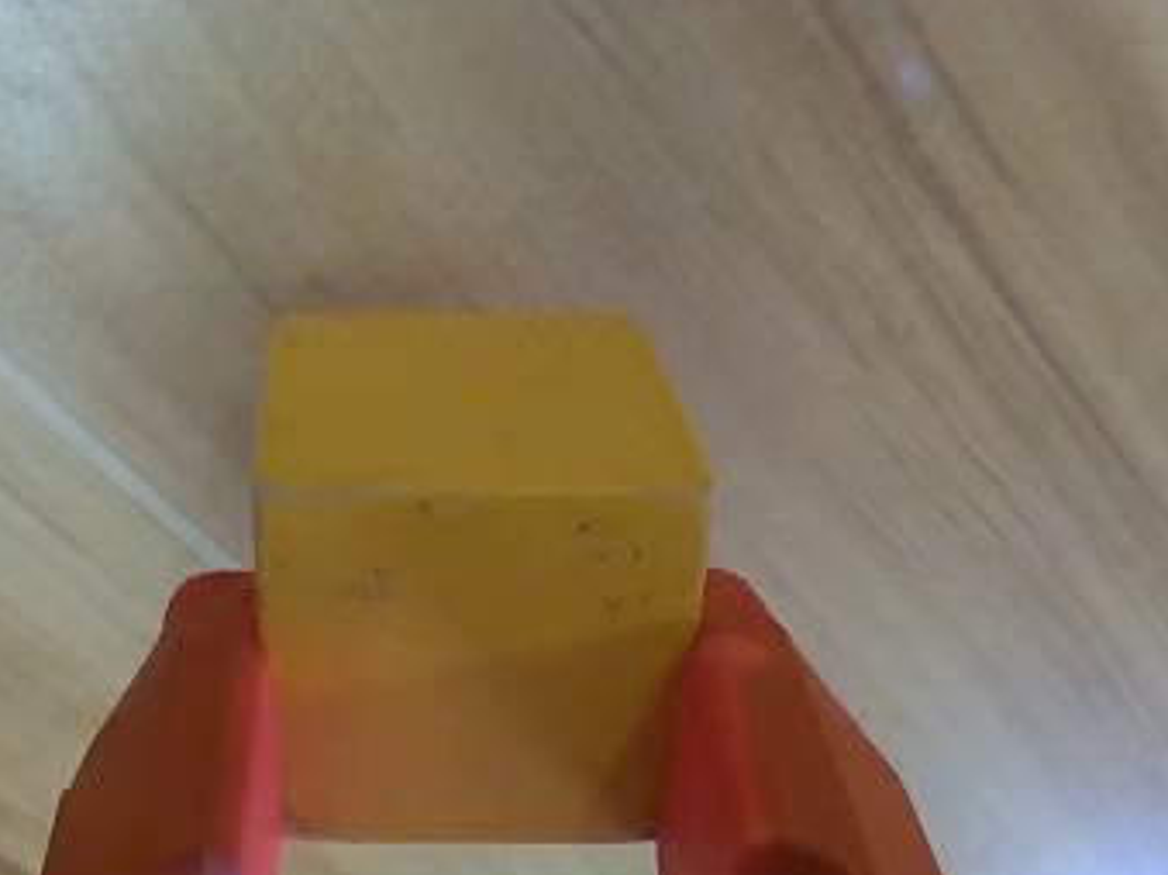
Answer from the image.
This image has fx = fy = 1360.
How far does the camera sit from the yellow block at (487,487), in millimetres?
It's 120 millimetres away.
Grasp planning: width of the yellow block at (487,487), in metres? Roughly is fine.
Something like 0.04 metres.
